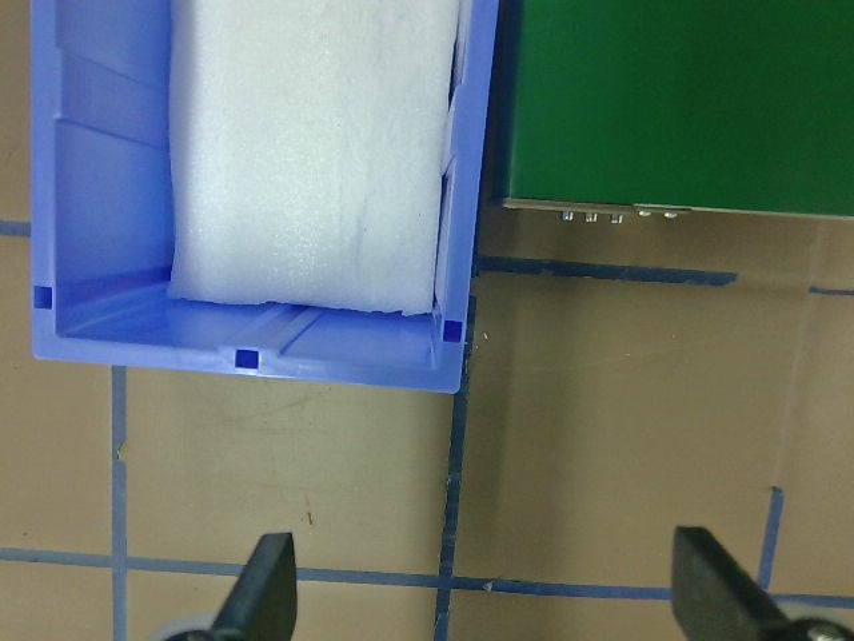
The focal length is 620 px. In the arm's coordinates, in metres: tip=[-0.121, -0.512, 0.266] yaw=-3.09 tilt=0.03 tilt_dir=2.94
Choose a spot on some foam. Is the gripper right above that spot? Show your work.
Foam: at (310, 106)
Where the gripper would land: (441, 358)
Offset right in the picture: about -0.078 m
Offset up in the picture: about 0.163 m
Picture right, in the arm's axes = (cos(yaw), sin(yaw)) = (cos(-3.09), sin(-3.09)) = (-0.999, -0.052)
Picture up, in the arm's axes = (-sin(yaw), cos(yaw)) = (0.052, -0.999)
Move = offset right * picture right + offset up * picture up = -0.078 * (-0.999, -0.052) + 0.163 * (0.052, -0.999) = (0.086, -0.159) m
Target = tip + move = (-0.121, -0.512) + (0.086, -0.159) = (-0.035, -0.671) m
Distance to move = sqrt(0.086^2 + (-0.159)^2) = 0.181 m
Lined up (within 0.02 m)? 0.181 >= 0.02, so no
